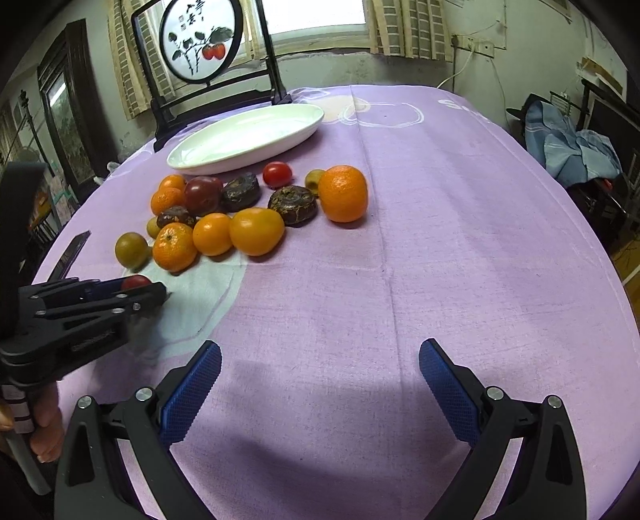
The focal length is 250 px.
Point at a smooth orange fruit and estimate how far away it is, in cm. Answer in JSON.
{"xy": [343, 194], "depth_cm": 17.4}
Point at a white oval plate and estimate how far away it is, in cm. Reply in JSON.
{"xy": [243, 139], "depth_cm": 35.8}
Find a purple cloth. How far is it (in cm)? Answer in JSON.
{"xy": [321, 417], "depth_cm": 11.1}
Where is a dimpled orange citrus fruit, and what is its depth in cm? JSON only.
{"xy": [174, 251], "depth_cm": 17.6}
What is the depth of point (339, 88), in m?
0.502
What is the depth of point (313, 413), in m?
0.113
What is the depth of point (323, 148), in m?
0.298
